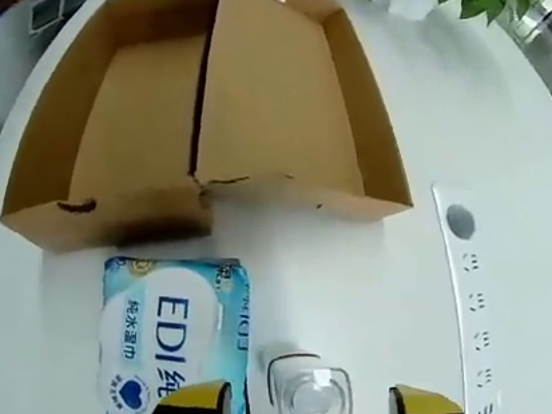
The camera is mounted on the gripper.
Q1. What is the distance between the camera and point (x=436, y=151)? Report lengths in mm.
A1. Close to 286 mm.

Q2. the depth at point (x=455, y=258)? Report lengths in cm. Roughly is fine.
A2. Close to 24 cm.

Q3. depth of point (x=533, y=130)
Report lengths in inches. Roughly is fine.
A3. Depth: 14 in.

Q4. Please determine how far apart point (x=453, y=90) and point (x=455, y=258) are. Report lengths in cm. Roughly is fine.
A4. About 27 cm, straight-line.

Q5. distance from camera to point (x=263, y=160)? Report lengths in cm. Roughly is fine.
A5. About 19 cm.

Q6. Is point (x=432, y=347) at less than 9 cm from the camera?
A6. No

